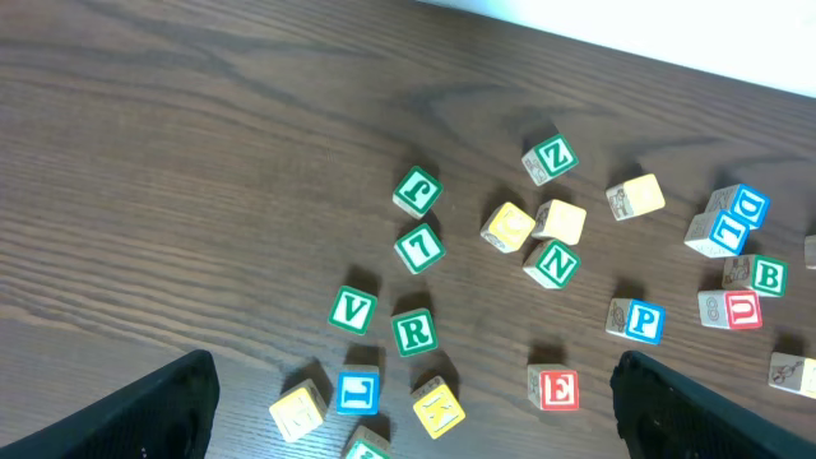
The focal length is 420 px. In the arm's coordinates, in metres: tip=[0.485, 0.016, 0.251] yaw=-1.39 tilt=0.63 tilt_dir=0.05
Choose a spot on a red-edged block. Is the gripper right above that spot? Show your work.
Red-edged block: pixel (553, 394)
Where the gripper would land: (379, 320)
Offset right in the picture ≈ 0.135 m
Offset up in the picture ≈ -0.055 m
Picture right, in the arm's axes = (cos(yaw), sin(yaw)) = (cos(-1.39), sin(-1.39)) = (0.180, -0.984)
Picture up, in the arm's axes = (-sin(yaw), cos(yaw)) = (0.984, 0.180)
Move = offset right * picture right + offset up * picture up = 0.135 * (0.180, -0.984) + (-0.055) * (0.984, 0.180) = (-0.030, -0.143) m
Goal = tip + move = (0.485, 0.016) + (-0.030, -0.143) = (0.455, -0.127) m
Distance to move = sqrt((-0.030)^2 + (-0.143)^2) = 0.146 m
Lined up (within 0.02 m)? 0.146 >= 0.02, so no
